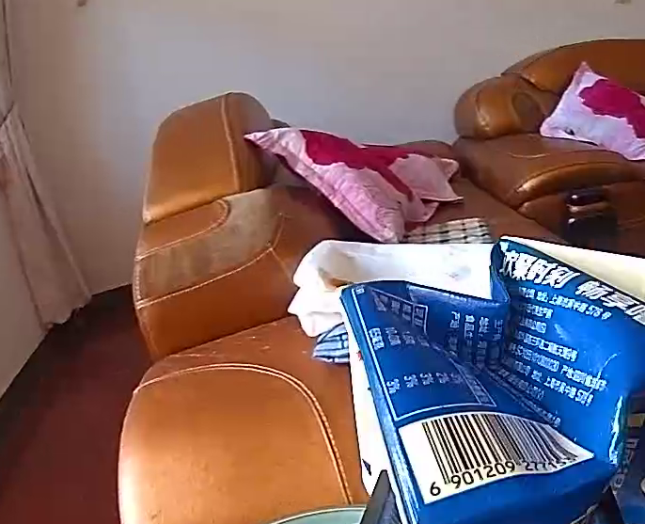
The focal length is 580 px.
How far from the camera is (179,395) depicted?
3.154ft

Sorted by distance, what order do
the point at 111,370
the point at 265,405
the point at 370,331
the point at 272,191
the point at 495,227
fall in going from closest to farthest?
the point at 370,331 < the point at 265,405 < the point at 272,191 < the point at 495,227 < the point at 111,370

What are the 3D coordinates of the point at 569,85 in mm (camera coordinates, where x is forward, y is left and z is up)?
(2204, -982, 771)

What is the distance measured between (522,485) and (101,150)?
2689 mm

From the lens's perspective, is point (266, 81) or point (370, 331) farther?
point (266, 81)

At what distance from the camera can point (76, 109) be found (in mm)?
2425

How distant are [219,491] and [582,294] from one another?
786 mm

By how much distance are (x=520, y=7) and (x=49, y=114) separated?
2196 millimetres

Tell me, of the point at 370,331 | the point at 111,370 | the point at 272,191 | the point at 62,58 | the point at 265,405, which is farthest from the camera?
the point at 62,58

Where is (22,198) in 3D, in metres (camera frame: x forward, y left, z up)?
(2.213, 1.290, 0.301)

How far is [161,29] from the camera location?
238.2cm

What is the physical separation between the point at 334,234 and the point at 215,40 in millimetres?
1472

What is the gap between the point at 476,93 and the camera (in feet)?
7.690

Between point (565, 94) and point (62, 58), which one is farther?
point (62, 58)

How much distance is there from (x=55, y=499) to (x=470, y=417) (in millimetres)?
1727

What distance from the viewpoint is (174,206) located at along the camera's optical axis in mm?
1340

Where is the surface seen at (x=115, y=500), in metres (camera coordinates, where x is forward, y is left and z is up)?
(1.404, 0.593, -0.597)

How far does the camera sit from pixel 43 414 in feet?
6.427

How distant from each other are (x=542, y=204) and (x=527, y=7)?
1269 millimetres

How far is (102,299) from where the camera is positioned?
8.769 ft

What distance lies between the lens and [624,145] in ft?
6.258

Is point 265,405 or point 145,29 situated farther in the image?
point 145,29

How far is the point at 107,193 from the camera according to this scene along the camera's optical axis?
8.341ft
